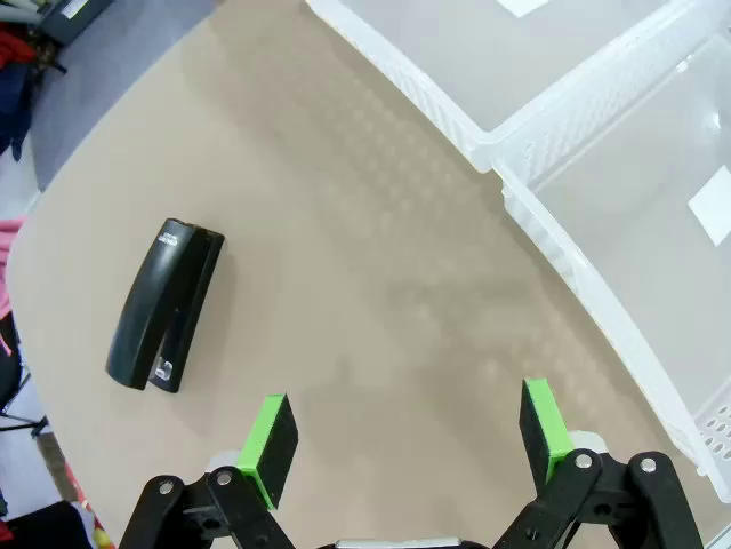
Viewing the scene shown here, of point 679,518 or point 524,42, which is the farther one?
point 524,42

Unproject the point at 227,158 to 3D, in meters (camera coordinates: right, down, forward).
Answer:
(-0.102, -0.091, 0.286)

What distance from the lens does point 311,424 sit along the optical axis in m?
0.25

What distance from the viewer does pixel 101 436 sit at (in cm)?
29.3

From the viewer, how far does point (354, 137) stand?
0.26m

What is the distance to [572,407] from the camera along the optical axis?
0.713 feet

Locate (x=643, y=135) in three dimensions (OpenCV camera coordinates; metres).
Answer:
(0.183, -0.096, 0.219)

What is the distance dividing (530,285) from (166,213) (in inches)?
10.47

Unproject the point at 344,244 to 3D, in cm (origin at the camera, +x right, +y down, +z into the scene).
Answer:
(-1.4, -2.3, 25.9)

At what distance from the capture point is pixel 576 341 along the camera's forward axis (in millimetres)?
221

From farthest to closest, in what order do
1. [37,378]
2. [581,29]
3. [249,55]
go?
[37,378] → [249,55] → [581,29]

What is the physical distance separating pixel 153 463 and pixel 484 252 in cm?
29.2

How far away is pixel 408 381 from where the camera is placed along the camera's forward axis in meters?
0.24

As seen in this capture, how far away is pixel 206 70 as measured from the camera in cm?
30.2

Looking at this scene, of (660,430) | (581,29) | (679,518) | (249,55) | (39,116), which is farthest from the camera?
(39,116)

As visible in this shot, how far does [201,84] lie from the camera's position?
30.1cm

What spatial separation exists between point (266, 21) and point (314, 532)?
0.39m

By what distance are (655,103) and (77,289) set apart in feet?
1.60

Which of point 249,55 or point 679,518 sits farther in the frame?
point 249,55

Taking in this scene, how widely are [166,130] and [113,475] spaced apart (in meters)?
0.30

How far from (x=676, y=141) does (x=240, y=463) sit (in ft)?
1.00

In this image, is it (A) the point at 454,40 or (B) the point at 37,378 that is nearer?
(A) the point at 454,40

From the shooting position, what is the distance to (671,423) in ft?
0.46
